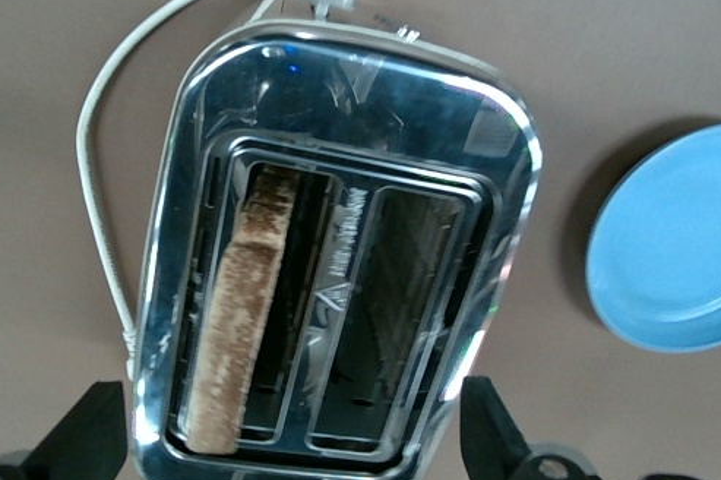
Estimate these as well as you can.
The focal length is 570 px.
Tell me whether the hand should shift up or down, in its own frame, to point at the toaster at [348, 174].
up
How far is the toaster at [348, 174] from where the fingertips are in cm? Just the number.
8.8
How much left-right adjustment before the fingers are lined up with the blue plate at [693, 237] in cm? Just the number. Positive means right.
30.3
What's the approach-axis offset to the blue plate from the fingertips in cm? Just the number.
29.2
